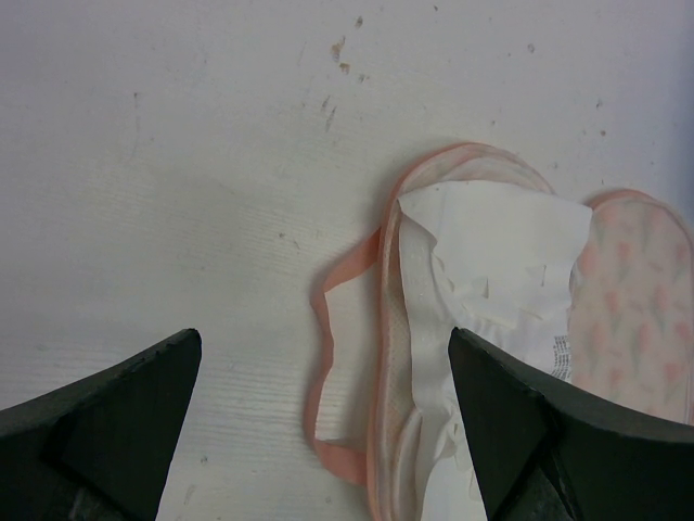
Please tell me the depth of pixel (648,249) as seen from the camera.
41.7 cm or so.
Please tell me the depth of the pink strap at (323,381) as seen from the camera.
29.4 cm or so.
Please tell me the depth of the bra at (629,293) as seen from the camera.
40.6 cm or so.
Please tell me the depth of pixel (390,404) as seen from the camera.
29.3 cm or so.
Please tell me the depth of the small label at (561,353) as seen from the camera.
30.1 cm or so.
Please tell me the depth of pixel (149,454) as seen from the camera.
10.7 cm or so.
